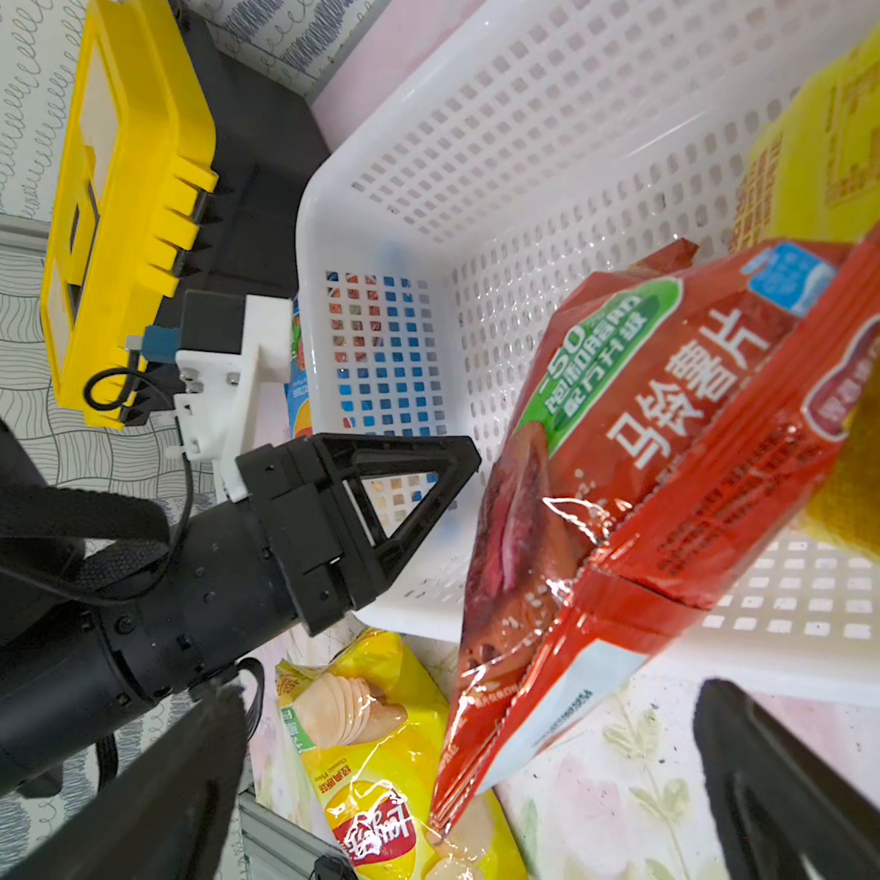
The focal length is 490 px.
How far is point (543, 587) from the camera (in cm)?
11.8
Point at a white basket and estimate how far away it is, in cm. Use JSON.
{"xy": [557, 148], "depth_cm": 27.5}
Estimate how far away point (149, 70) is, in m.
0.35
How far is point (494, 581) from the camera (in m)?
0.13
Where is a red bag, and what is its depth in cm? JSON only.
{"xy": [699, 374], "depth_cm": 10.3}
